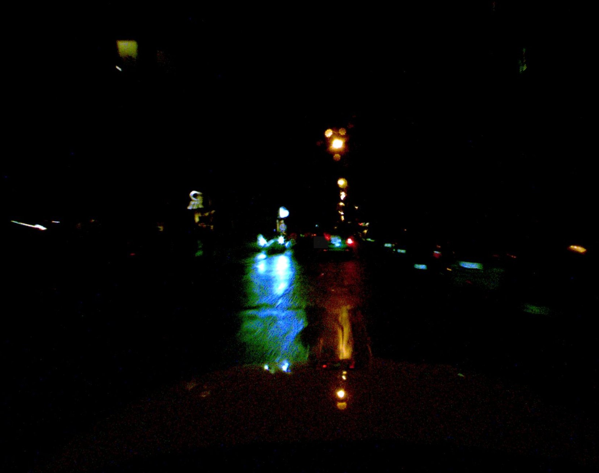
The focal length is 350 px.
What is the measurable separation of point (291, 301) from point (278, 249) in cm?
1812

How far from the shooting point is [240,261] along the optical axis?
17778mm

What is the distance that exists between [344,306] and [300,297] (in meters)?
1.22

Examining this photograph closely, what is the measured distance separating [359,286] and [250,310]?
11.0 feet

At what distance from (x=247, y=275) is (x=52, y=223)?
10824 millimetres

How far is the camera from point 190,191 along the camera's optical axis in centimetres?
1919

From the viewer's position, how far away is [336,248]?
1895 centimetres

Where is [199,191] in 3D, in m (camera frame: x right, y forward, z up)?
(-5.19, 18.92, 2.30)

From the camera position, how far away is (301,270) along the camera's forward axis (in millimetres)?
13593

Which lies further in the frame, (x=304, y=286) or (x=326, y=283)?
(x=326, y=283)

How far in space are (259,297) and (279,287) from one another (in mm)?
1298

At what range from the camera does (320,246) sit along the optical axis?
1934 cm

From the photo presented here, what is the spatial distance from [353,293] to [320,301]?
125cm

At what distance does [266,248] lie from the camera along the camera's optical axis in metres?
25.9

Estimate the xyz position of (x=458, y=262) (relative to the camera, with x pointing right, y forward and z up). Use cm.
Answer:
(325, 700, -54)

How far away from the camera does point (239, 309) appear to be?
7.29 meters

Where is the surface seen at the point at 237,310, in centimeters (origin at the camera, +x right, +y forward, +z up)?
(-126, 737, -149)

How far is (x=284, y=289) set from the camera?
9330 millimetres

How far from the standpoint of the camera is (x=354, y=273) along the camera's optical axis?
12.6 m
